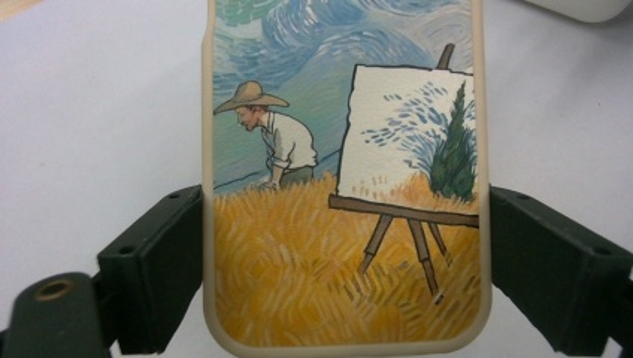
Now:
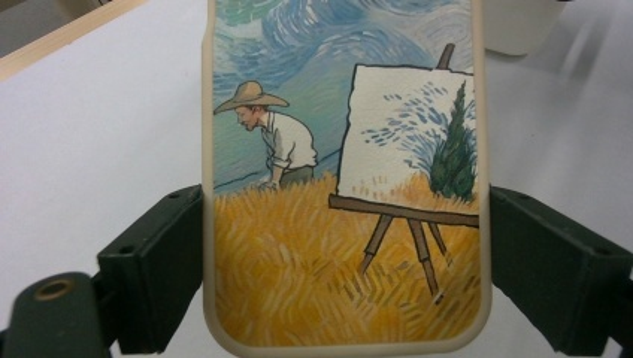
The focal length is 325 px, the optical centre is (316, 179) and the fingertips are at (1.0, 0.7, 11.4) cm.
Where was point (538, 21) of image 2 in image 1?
out of view
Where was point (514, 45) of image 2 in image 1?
[589, 11]
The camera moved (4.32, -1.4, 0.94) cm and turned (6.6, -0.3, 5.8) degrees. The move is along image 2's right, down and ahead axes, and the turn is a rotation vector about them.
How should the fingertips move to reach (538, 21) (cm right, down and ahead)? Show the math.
In image 1: out of view, so can't triangulate
Depth: about 21.7 cm
Right of the camera: about 15.0 cm
Down from the camera: about -10.7 cm
Offset = (right, down, depth) - fingertips = (15.0, -10.7, 21.7) - (1.0, 0.7, 11.4) = (14.0, -11.4, 10.3) cm
Between the fingers? no
